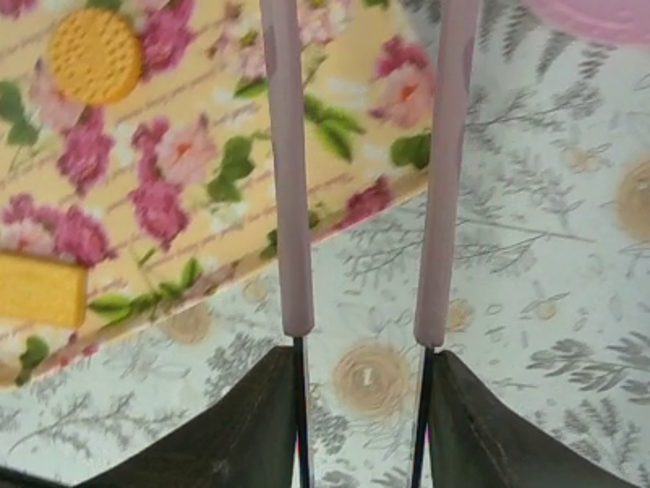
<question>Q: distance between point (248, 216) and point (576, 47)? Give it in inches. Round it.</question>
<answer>7</answer>
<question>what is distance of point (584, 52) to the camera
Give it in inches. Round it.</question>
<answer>13</answer>
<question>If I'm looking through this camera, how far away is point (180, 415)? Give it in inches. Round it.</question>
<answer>15</answer>
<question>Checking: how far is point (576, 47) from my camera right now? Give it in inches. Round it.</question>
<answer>13</answer>
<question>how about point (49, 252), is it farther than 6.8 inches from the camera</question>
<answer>Yep</answer>
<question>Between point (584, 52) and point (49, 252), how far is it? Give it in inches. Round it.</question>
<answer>12</answer>
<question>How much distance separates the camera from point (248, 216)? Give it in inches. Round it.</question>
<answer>15</answer>
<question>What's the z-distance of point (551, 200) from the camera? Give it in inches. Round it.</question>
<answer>14</answer>
